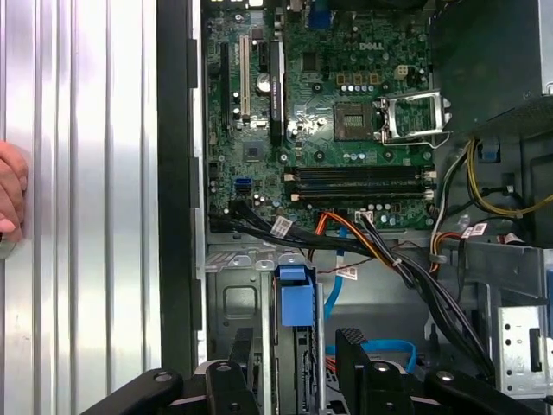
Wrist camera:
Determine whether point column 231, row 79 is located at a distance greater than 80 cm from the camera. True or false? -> false
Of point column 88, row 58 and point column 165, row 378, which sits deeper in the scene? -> point column 88, row 58
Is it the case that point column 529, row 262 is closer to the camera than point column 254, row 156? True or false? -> true
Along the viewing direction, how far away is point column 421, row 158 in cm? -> 37.6 cm
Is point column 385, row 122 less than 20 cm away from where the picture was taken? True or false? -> false
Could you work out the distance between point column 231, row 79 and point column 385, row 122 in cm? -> 17.4 cm
